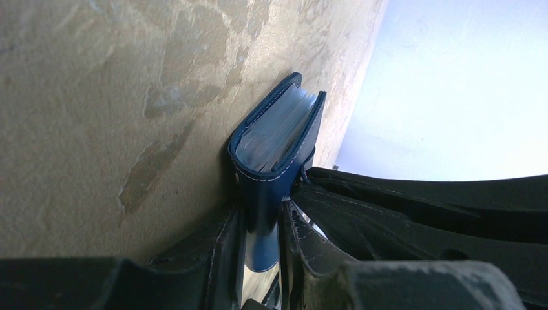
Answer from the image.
lateral move to align with the wallet located at column 265, row 185 (millimeters; use signs: + is left): -2
lens-to-wallet located at column 265, row 185 distance (millimeters): 120
